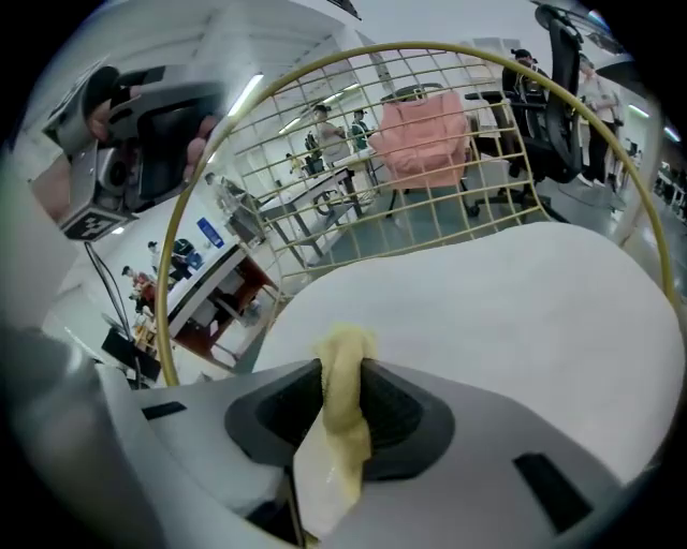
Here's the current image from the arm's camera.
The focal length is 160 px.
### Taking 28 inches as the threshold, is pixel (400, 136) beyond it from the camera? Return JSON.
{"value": true}

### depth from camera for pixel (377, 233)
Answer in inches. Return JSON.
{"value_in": 48.3}

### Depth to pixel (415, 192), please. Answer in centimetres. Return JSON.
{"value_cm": 145.2}

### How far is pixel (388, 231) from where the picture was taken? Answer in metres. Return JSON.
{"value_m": 1.159}

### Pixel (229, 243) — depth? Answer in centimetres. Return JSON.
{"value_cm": 68.6}

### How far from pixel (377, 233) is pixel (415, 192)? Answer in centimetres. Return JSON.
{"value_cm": 73.6}

